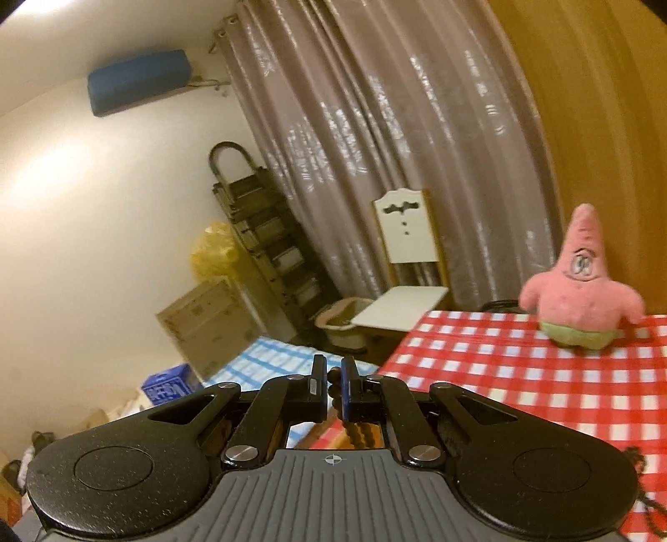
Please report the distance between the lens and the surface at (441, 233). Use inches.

approximately 59.1 inches

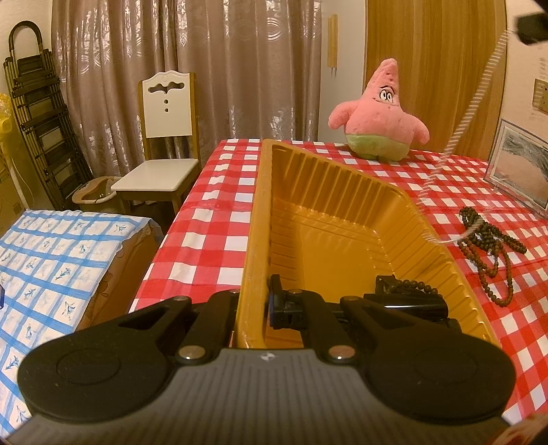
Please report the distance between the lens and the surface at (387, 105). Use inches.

approximately 18.2 inches

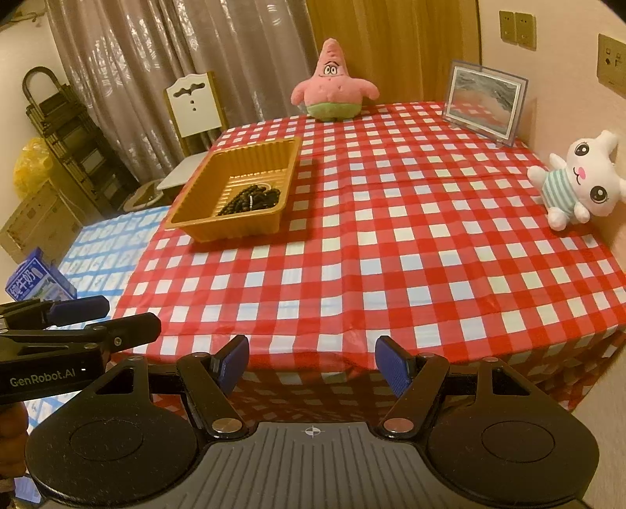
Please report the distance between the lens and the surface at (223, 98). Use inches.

approximately 59.7 inches

